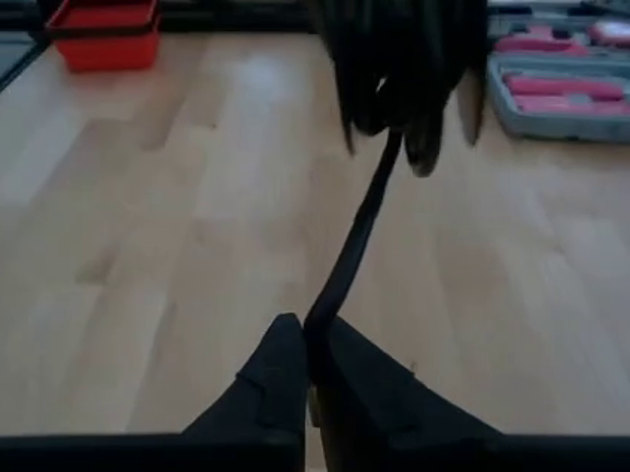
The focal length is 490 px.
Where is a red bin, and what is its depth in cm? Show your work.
Location: (103, 27)
Edge pixels: (50, 34), (157, 30)
Size in pixels = √((157 - 50)² + (34 - 30)²) = 107 px
Actual size ≈ 11.2 cm
Distance from the camera = focal length × actual size / size in pixels = 490 × 11.2 / 107 = 51.3 cm
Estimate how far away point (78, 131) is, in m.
0.45
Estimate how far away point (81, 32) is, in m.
0.51
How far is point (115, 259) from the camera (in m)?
0.33
